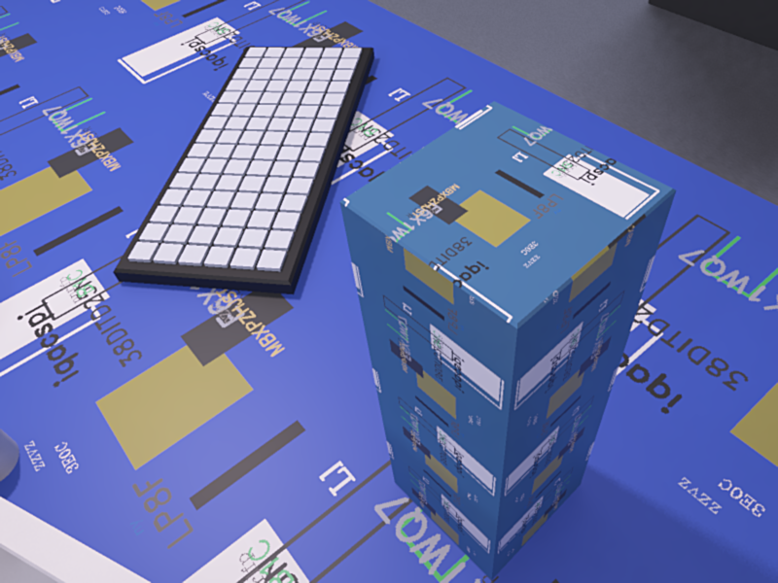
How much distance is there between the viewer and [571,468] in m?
0.294

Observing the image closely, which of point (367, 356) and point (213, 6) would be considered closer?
point (367, 356)

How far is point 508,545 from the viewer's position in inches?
11.37

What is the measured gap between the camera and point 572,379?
21.4 cm

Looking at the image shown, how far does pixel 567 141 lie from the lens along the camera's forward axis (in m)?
0.199

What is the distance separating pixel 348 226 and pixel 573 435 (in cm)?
13.3

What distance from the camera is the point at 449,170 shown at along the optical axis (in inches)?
7.68

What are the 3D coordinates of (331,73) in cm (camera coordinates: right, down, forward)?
(-5.2, -19.8, 58.3)

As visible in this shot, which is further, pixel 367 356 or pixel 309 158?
pixel 309 158

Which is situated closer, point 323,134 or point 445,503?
point 445,503

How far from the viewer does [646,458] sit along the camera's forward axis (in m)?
0.340

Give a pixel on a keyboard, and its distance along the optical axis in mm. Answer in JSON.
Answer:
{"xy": [253, 174], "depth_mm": 498}

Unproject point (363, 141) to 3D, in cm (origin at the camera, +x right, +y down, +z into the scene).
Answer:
(-2.2, -12.6, 54.1)

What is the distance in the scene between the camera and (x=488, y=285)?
0.164 m

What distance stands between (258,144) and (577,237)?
15.75 inches

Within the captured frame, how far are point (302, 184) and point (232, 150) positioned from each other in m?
0.080

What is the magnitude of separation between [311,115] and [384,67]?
0.113 metres

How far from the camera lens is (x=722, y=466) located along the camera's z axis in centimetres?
33.3
